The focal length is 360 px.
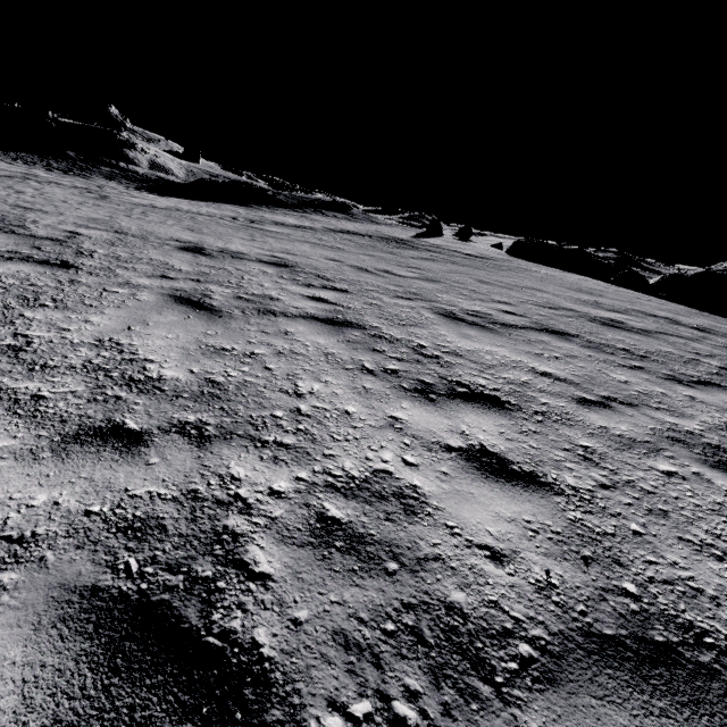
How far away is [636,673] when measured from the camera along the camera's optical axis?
1.33 m

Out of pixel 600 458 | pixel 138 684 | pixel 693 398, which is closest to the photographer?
pixel 138 684

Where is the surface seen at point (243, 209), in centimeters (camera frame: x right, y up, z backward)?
(-882, 1133, -2677)

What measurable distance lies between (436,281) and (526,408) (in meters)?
7.20

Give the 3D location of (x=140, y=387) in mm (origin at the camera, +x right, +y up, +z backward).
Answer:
(-1551, -170, -2525)

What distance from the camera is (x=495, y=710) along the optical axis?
45.4 inches

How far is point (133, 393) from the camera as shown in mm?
2445

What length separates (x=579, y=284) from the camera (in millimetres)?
15016

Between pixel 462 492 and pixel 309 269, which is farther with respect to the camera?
pixel 309 269

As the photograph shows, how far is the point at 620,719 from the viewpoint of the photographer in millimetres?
1188

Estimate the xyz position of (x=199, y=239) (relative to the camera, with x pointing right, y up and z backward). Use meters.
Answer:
(-4.43, 3.36, -9.82)

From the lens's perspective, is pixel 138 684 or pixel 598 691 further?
pixel 598 691

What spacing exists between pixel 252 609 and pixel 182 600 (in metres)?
0.25

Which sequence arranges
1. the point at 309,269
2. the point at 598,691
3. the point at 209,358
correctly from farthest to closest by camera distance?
the point at 309,269
the point at 209,358
the point at 598,691

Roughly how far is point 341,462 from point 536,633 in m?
1.18

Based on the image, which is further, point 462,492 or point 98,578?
point 462,492

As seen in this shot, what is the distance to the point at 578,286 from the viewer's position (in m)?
14.3

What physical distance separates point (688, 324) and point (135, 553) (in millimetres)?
13611

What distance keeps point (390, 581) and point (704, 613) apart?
1.43 metres

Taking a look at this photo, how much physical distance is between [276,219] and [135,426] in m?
23.0

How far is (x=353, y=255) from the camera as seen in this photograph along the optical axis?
1262cm

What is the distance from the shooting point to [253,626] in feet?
4.12

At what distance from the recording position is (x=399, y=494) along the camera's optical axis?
199 cm
